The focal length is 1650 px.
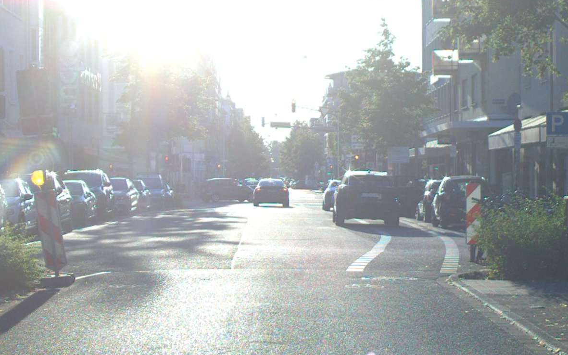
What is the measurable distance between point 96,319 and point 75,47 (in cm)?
6066

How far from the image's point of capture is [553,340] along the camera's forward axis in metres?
14.8

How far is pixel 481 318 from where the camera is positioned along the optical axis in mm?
16907

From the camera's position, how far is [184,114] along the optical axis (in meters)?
75.9

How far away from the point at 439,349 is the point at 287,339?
1.45 meters

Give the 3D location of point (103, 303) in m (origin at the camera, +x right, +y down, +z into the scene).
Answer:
(-2.06, 1.43, 18.77)

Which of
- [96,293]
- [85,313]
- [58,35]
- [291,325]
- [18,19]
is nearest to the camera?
[291,325]

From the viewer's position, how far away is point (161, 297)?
1954 cm

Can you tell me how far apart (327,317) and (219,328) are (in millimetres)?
1631

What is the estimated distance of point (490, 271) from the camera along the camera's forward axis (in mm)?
23881

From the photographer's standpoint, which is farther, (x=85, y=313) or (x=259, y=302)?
(x=259, y=302)

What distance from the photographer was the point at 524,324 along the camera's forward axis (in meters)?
16.3

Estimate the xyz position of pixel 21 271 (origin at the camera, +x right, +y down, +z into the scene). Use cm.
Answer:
(-337, 120, 2124)

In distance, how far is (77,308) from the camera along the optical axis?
717 inches

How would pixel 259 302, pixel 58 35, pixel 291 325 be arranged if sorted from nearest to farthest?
pixel 291 325 → pixel 259 302 → pixel 58 35

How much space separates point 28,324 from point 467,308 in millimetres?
4902

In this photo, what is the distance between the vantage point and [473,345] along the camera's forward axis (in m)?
14.3

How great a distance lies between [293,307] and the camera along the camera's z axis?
58.7 ft

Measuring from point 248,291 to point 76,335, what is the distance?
512 centimetres

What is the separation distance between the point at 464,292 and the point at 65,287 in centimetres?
524

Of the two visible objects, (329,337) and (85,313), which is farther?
(85,313)

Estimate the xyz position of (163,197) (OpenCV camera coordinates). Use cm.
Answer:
(-582, 96, 7999)

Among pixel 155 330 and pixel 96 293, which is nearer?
pixel 155 330
